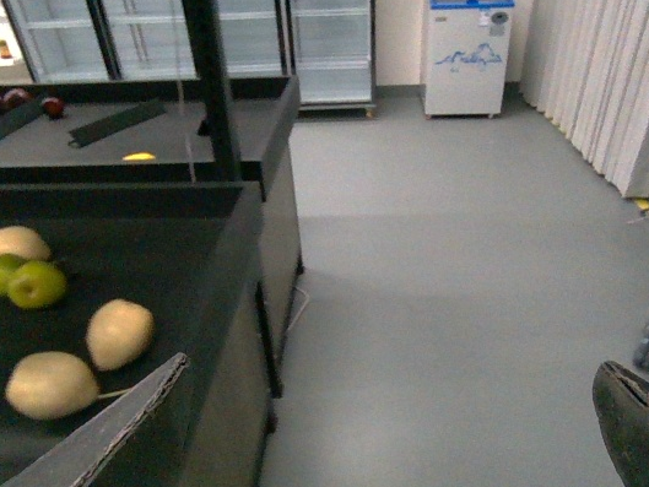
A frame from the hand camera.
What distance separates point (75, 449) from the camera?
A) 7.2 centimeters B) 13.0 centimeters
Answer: A)
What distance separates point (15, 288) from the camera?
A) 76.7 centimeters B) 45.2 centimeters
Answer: A)
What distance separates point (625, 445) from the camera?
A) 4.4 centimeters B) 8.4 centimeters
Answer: B)
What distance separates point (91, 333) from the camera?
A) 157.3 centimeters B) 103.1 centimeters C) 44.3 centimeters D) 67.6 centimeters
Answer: D)
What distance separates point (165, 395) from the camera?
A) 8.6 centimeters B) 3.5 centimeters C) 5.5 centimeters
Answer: A)
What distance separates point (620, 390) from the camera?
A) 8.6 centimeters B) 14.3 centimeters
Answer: A)
